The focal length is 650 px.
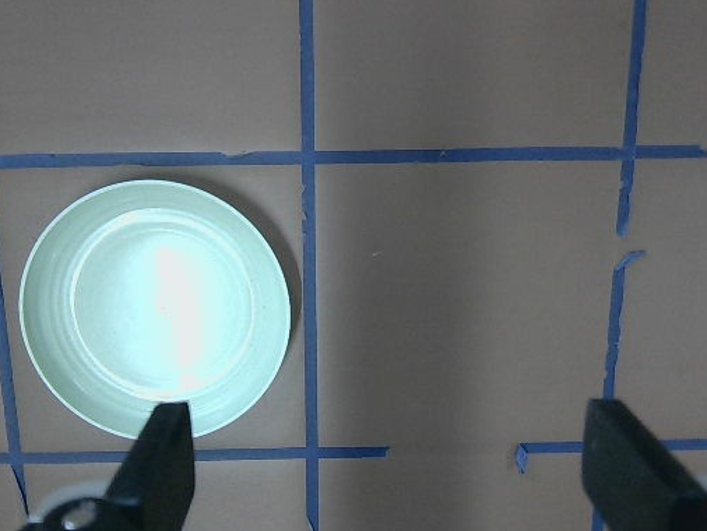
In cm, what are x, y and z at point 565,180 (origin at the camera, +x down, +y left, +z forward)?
(-6.4, -15.9, 49.5)

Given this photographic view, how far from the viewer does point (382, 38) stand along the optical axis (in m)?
0.468

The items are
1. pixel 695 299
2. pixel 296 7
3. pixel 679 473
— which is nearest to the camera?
pixel 679 473

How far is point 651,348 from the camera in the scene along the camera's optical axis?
0.527 meters

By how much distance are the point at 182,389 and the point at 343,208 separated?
7.45 inches

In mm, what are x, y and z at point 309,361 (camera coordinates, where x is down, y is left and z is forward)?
(76, 35, 517)

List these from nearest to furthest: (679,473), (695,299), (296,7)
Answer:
(679,473) → (296,7) → (695,299)

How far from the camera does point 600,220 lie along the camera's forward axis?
1.649ft

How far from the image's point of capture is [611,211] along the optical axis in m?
0.502

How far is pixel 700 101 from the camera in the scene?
1.600ft

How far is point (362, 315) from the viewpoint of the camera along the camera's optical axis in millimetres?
511

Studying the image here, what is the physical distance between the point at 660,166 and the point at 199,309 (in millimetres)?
366

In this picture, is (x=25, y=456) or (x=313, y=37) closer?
(x=313, y=37)

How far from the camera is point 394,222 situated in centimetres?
49.7

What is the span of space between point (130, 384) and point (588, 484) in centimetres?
42.9

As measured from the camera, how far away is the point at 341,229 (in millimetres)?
496

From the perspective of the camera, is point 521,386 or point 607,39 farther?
point 521,386

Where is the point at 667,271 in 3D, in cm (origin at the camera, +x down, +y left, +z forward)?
(0.5, -24.4, 51.4)

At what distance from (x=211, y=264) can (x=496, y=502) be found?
307 mm

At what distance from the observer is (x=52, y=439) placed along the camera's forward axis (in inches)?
20.59

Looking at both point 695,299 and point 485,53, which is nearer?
point 485,53

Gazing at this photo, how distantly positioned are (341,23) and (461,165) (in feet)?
0.444

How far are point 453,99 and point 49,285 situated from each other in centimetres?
33.0
